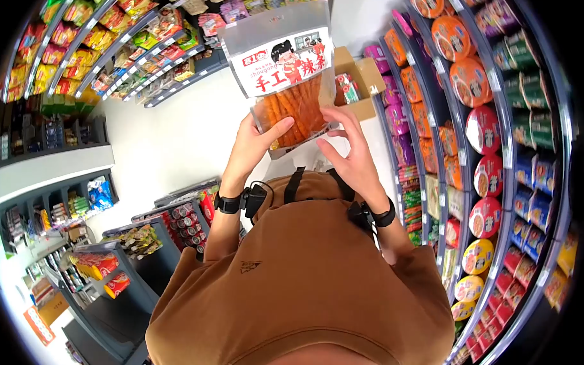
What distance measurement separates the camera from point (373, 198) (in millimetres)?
318

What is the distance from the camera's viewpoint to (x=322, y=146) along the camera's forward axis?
30.8 centimetres

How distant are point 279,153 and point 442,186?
0.959 metres

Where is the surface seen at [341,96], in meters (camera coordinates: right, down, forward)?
(0.334, -0.572, 1.210)

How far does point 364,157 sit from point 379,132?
1.357 metres

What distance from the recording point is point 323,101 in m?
0.321

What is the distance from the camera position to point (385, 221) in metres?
0.330

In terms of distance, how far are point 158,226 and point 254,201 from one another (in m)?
0.766

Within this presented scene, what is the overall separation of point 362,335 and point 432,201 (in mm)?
1124

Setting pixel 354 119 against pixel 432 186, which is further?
pixel 432 186

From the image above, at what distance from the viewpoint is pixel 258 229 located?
360 mm

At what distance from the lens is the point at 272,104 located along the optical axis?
280 mm

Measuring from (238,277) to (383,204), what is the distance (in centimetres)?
26.8

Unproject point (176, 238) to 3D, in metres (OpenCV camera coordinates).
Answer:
(-0.813, 0.396, 1.185)

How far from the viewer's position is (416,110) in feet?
2.975

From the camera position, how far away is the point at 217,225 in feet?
1.205

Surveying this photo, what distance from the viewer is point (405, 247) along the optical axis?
0.361 m

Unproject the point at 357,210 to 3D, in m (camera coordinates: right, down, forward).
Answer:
(0.126, 0.053, 0.365)

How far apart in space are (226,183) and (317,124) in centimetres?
19.0
